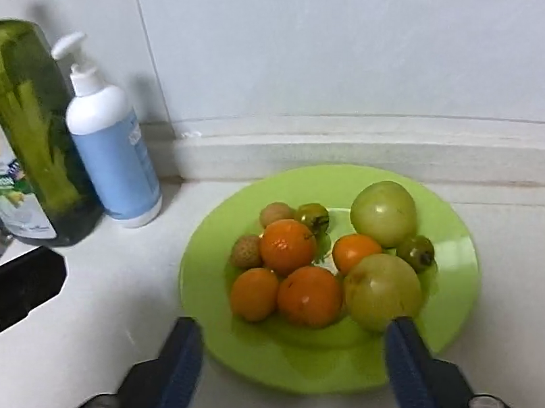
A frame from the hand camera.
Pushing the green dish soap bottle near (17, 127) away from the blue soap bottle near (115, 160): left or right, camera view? Left
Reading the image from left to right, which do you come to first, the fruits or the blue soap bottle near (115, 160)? The blue soap bottle
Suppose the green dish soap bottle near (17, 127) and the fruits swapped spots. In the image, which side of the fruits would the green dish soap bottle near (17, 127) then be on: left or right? Right
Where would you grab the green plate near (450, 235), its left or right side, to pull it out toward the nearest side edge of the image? Right
